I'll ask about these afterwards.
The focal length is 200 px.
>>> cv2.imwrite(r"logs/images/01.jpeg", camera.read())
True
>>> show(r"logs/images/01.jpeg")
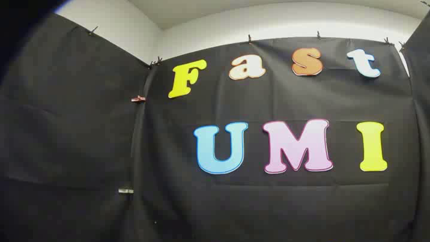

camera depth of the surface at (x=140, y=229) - 107.7 cm
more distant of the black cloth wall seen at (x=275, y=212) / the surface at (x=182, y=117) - the surface at (x=182, y=117)
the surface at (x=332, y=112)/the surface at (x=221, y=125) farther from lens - the surface at (x=221, y=125)
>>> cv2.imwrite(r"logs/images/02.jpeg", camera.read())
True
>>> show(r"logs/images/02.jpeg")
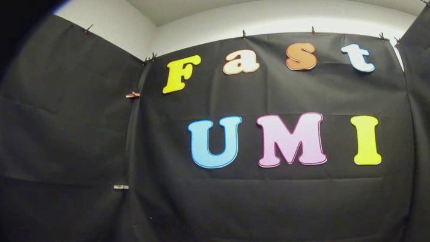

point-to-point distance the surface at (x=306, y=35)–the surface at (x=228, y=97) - 89.7 cm
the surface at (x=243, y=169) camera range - 99.4 cm
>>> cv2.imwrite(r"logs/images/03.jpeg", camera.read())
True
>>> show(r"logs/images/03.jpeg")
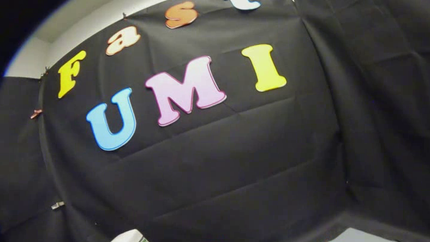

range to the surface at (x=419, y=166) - 43.1 cm
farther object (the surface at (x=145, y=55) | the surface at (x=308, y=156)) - the surface at (x=145, y=55)
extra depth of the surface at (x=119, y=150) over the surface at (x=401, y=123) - 44.6 cm
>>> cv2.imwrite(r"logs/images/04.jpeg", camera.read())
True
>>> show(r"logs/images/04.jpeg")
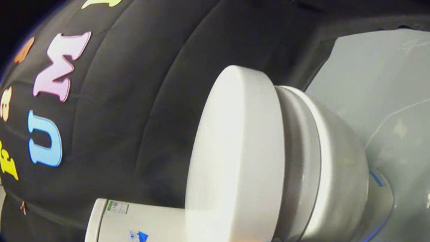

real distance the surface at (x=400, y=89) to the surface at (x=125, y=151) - 103.3 cm
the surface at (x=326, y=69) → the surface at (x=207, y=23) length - 51.3 cm
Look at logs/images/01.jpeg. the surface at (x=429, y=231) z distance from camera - 35.3 cm
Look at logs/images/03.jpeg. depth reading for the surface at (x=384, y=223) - 58.7 cm
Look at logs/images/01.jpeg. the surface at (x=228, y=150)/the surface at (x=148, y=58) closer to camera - the surface at (x=228, y=150)
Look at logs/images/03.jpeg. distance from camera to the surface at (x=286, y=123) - 93.3 cm
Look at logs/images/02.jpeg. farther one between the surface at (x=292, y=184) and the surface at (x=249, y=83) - the surface at (x=249, y=83)
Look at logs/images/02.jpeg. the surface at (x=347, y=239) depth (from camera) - 63.8 cm
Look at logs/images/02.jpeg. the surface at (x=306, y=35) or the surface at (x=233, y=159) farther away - the surface at (x=306, y=35)
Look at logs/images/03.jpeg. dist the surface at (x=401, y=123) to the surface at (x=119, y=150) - 132.8 cm
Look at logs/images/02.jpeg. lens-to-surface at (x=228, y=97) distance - 129.0 cm
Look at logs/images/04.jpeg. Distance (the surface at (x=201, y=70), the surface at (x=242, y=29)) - 25.2 cm
